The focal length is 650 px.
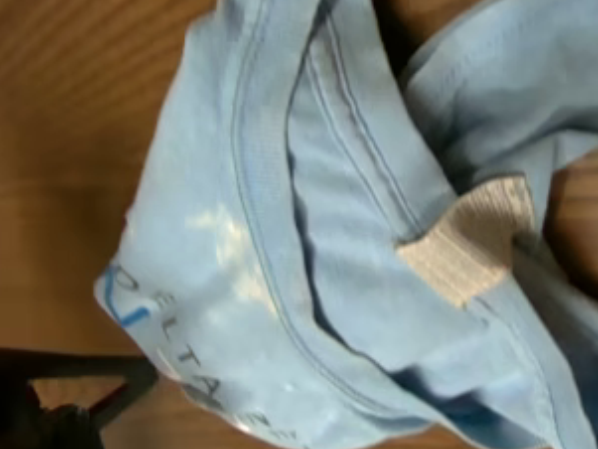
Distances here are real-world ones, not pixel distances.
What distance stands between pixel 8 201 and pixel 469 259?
0.326 m

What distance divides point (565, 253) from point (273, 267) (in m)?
0.097

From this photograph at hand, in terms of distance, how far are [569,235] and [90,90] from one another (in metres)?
0.221

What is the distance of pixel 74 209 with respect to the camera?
14.83 inches

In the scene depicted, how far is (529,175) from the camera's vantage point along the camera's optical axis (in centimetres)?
17.5

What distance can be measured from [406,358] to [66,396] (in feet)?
0.932

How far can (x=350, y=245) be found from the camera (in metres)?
0.206

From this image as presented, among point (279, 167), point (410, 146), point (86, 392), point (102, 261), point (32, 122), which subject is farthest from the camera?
point (86, 392)

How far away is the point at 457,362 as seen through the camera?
0.217 metres

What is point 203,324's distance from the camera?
10.35 inches

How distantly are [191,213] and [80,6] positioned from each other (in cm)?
11.1

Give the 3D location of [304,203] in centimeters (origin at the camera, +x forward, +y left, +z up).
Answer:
(20.5, -0.3, 0.7)

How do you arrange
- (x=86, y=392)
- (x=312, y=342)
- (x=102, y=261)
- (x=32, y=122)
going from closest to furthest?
1. (x=312, y=342)
2. (x=32, y=122)
3. (x=102, y=261)
4. (x=86, y=392)

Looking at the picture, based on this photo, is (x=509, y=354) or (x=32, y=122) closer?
(x=509, y=354)

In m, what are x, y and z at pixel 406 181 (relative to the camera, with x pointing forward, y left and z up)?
(0.181, -0.031, 0.012)

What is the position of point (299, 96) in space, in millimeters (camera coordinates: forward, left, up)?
(187, -1, 37)

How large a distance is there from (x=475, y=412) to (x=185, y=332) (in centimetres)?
12.0

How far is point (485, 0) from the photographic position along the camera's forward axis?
6.62 inches

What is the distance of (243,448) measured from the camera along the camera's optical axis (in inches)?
16.42

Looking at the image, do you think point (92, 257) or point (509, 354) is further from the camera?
point (92, 257)

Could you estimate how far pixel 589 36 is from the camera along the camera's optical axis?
158 mm

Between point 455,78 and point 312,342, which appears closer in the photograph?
point 455,78

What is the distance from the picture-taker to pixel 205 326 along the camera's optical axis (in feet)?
0.864
